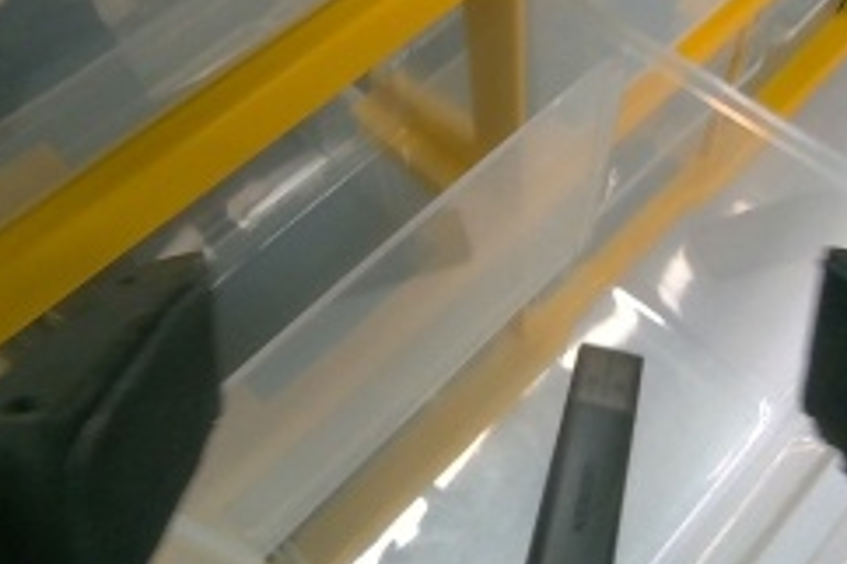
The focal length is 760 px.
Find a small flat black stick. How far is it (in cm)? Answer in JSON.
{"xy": [582, 481], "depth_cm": 16.3}
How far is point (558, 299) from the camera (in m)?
0.303
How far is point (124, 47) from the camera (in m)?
0.103
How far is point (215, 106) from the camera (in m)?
0.115
